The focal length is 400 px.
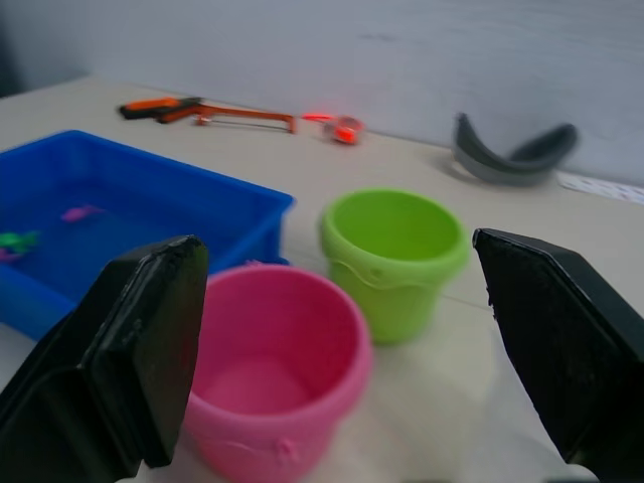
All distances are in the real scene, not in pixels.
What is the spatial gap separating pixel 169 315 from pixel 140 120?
74.2 centimetres

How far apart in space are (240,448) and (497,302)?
14.5 cm

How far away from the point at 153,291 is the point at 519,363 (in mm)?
72

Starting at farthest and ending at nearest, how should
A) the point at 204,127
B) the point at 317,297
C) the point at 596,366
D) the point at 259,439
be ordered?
the point at 204,127 > the point at 317,297 > the point at 259,439 > the point at 596,366

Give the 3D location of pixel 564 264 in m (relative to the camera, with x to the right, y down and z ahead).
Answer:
(0.043, 0.005, 0.070)

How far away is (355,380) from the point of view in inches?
7.69

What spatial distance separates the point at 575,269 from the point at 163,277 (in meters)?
0.073

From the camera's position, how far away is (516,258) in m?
0.080

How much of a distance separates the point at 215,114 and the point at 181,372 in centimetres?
74.8

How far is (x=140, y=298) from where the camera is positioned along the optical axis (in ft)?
0.210

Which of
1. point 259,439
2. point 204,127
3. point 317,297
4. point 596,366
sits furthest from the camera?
point 204,127

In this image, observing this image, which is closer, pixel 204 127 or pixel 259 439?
pixel 259 439

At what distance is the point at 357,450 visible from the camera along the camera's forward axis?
25.0 centimetres

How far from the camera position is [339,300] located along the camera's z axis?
0.238 metres

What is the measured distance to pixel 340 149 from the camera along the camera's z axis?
0.671m

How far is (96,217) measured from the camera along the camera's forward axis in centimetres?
42.4

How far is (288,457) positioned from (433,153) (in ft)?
1.955

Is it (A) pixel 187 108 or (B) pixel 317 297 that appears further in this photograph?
(A) pixel 187 108

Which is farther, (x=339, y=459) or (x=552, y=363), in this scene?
(x=339, y=459)

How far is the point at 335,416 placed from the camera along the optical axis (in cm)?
18.9

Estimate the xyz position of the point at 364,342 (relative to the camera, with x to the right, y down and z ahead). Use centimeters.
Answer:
(2.3, 5.5, 20.7)

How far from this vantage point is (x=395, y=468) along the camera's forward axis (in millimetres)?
242

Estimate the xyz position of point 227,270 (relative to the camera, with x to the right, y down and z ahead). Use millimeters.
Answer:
(-65, 22, 273)
